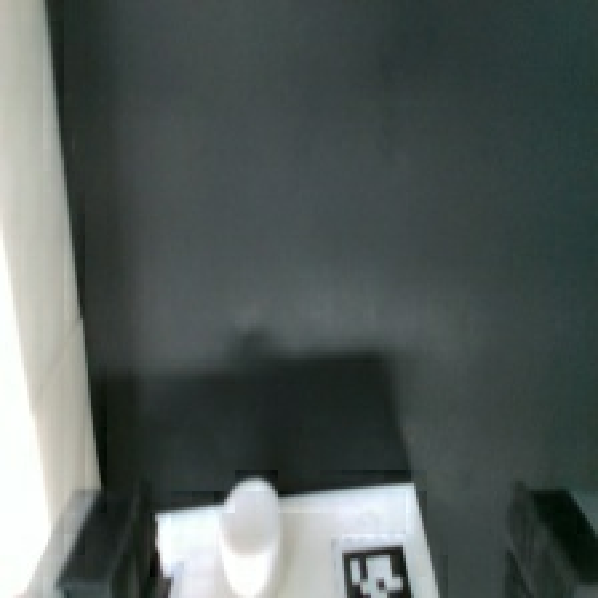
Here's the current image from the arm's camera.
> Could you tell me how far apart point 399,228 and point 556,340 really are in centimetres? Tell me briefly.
Roughly 5.9 centimetres in a straight line.
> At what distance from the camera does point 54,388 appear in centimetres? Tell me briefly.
Roughly 11.9 centimetres.
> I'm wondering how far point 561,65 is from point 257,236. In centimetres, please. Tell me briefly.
Around 9.0 centimetres.
